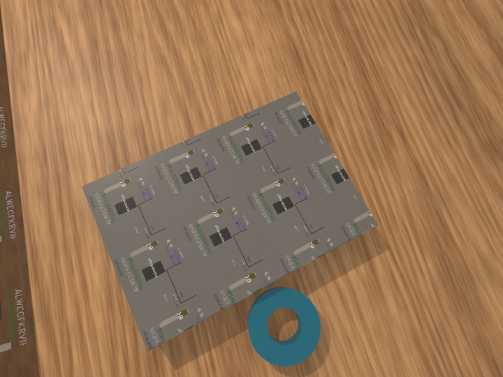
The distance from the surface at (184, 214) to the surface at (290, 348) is 156 mm.
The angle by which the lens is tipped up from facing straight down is 15 degrees.
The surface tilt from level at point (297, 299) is 0 degrees.
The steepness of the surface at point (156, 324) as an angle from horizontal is 0 degrees.
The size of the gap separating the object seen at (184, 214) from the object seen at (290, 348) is 6 mm.
